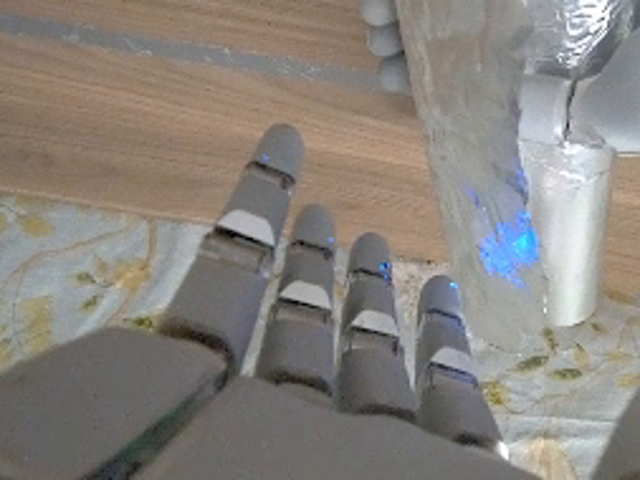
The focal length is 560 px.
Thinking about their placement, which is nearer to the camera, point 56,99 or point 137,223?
point 56,99

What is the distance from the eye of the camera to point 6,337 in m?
0.672

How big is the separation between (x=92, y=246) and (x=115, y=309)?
8.0cm

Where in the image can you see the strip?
[471, 117]

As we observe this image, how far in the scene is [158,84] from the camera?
0.506 meters

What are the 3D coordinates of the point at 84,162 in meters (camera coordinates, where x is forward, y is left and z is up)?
(0.633, 0.226, 0.069)

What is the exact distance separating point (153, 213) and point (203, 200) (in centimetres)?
8.1

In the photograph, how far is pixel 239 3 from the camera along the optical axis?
1.364 ft

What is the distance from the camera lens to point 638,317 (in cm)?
58.8

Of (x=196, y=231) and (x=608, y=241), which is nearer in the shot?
(x=608, y=241)

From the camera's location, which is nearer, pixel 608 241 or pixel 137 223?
pixel 608 241

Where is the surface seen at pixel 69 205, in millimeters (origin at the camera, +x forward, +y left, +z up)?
(727, 277, 33)

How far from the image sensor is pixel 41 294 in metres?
0.688

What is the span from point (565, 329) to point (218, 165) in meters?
0.396

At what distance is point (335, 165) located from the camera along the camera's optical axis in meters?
0.541

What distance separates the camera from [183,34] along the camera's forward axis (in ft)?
1.479

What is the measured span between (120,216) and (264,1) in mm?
383

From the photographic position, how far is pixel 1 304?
0.690 metres
